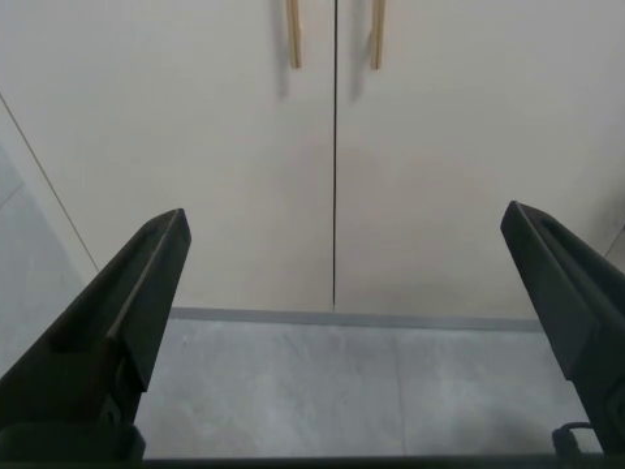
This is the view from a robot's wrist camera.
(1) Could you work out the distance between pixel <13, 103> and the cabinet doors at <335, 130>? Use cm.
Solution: 37.5
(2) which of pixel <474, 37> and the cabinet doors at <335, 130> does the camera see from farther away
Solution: cabinet doors at <335, 130>
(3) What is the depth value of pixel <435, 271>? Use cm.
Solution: 64.2
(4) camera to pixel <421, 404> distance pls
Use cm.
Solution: 71.8
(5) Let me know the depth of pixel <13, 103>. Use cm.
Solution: 49.9
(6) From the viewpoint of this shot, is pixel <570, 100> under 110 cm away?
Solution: yes
